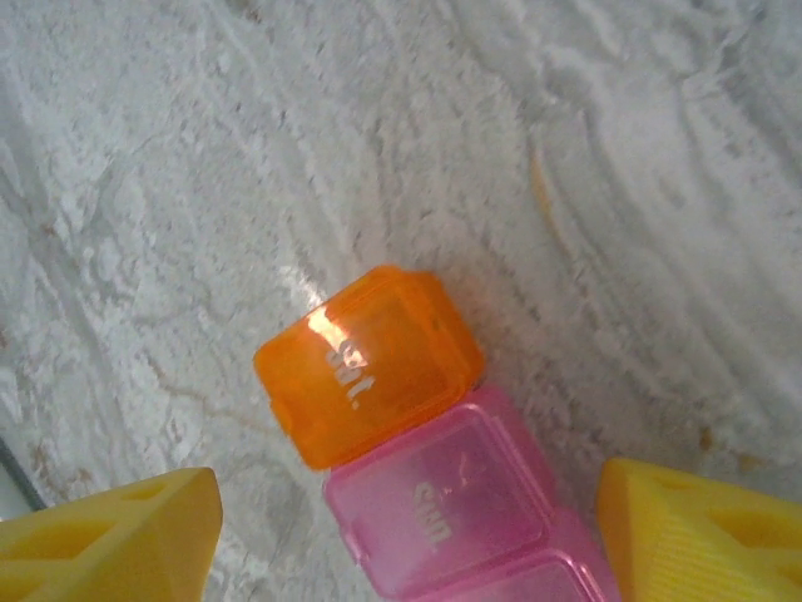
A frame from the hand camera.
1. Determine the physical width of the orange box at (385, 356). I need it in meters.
0.03 m.
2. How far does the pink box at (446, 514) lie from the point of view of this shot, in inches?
4 in.
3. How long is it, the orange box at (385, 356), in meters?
0.04 m.
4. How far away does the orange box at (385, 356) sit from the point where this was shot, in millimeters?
91 mm.
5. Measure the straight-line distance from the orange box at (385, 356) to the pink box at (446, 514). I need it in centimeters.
3 cm.
